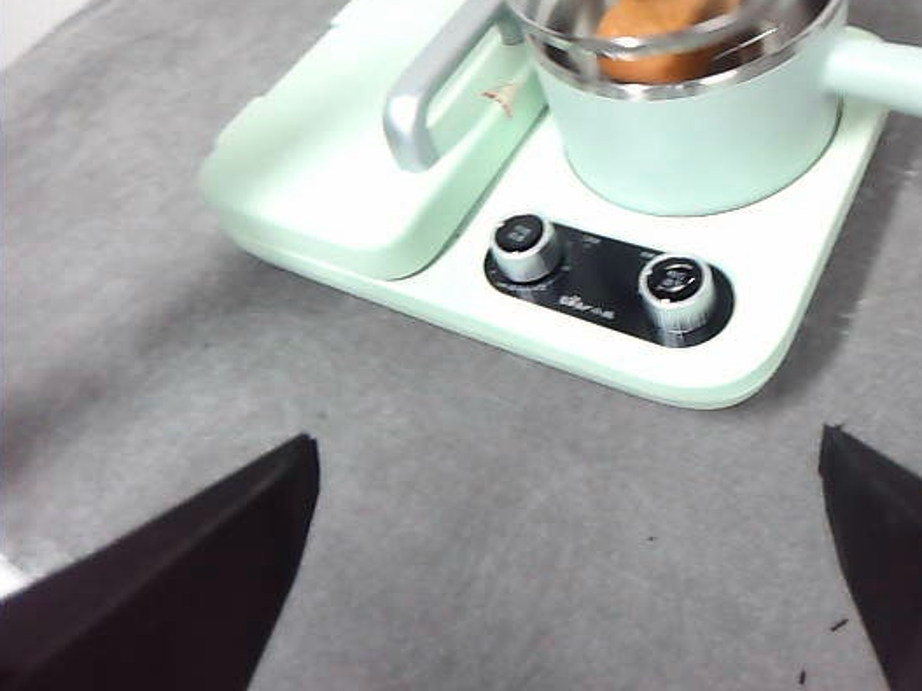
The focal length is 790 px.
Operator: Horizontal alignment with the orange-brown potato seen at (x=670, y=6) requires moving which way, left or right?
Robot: Aligning the TCP with the orange-brown potato seen at (x=670, y=6) requires a shift to the right.
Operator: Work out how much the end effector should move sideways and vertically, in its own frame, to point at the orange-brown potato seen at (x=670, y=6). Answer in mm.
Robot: The sideways and vertical offset from the gripper's axis to the orange-brown potato seen at (x=670, y=6) is 48 millimetres right and 53 millimetres up.
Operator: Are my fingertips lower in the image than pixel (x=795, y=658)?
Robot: No.
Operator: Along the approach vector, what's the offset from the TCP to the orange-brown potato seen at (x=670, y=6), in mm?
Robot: The approach depth from the fingertips to the orange-brown potato seen at (x=670, y=6) is about 290 millimetres.
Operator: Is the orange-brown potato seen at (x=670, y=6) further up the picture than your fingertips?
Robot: Yes.
